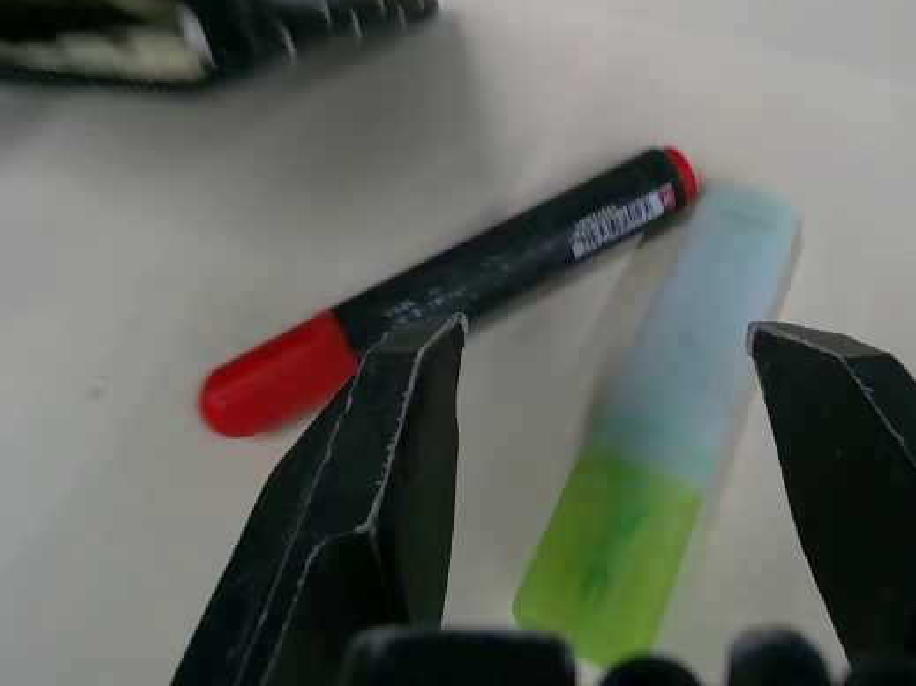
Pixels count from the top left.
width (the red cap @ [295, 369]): 1.8 centimeters.
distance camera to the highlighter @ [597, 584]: 14.0 centimeters.
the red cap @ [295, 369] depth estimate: 16.1 centimeters.
